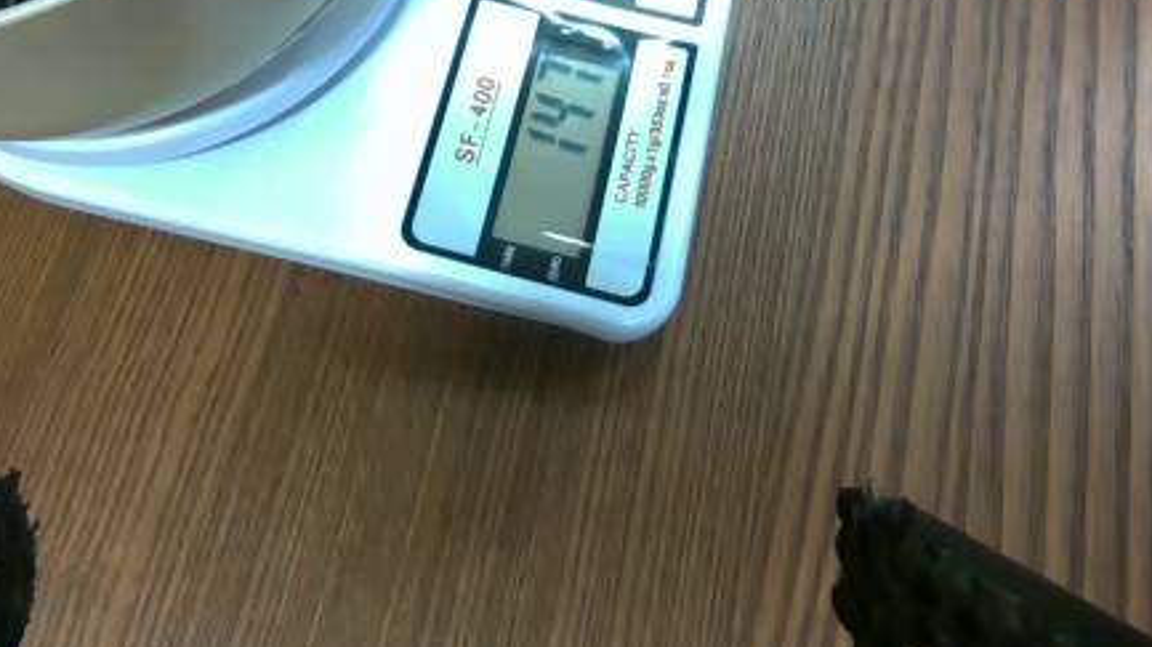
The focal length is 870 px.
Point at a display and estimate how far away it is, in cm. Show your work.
Pixel: (554, 155)
Opposite edges: (518, 141), (601, 157)
Span in the image = √((601 − 518)² + (157 − 141)²) = 85 px
Real span ≈ 2.0 cm
Distance = focal length × real span ÷ span in the image = 870 × 2.0 ÷ 85 = 20.5 cm
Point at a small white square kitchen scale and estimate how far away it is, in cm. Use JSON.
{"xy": [456, 150], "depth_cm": 19.8}
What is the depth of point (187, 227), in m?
0.201
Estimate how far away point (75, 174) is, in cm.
20.9
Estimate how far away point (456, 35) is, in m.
0.208
